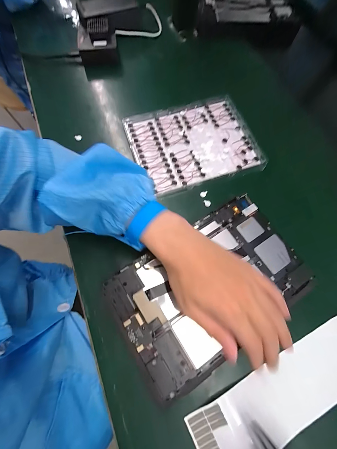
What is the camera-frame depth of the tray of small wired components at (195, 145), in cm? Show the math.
Edges: (134, 159), (249, 129)
Actual size parallel to the image plane ≈ 21.2 cm
Size in pixels = √((249 − 134)² + (159 − 129)²) = 119 px
Focal length ≈ 200 px
Depth = focal length × actual size ÷ size in pixels = 200 × 21.2 ÷ 119 = 35.6 cm
